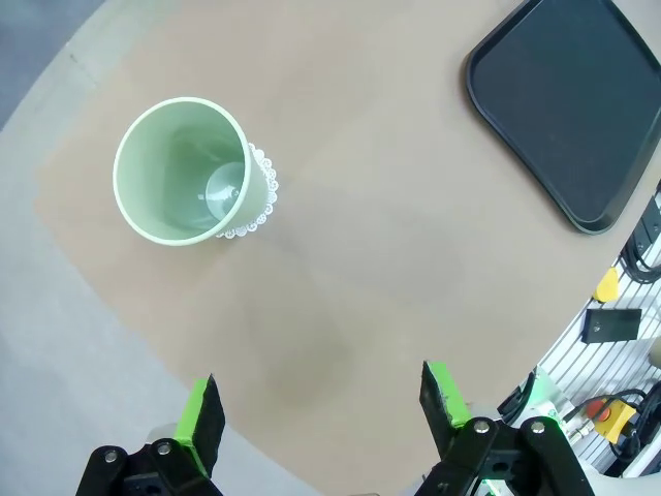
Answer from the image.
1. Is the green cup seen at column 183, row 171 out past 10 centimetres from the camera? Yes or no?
Yes
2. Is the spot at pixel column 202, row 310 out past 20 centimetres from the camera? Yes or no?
Yes
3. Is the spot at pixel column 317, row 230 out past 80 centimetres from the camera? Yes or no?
No
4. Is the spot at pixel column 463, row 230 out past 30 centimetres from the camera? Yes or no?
Yes
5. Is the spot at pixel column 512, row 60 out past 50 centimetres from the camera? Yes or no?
No
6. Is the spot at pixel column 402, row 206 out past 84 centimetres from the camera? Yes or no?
No
